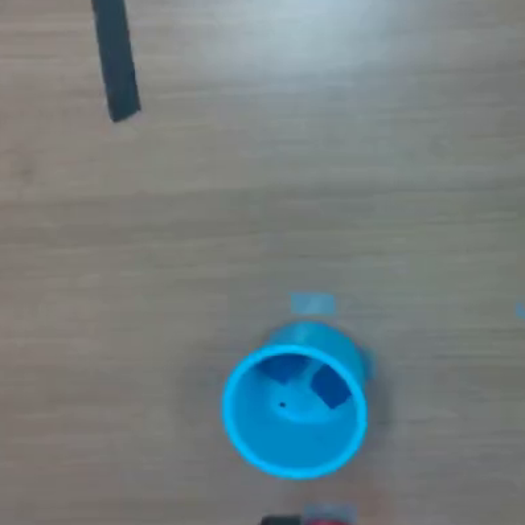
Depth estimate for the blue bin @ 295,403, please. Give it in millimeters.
620 millimeters.

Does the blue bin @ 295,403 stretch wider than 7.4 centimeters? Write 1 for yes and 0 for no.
1

